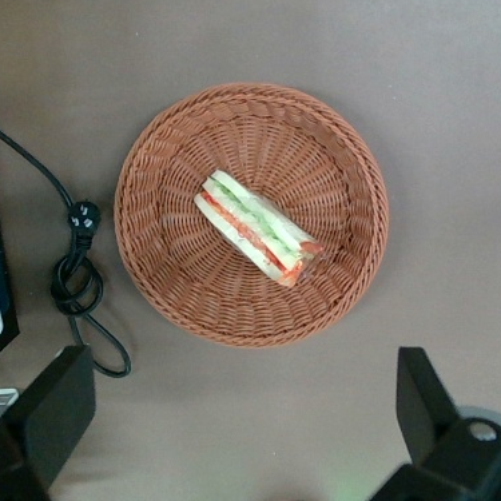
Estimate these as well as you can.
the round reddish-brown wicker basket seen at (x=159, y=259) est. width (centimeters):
29
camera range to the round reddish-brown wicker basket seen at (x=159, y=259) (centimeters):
59
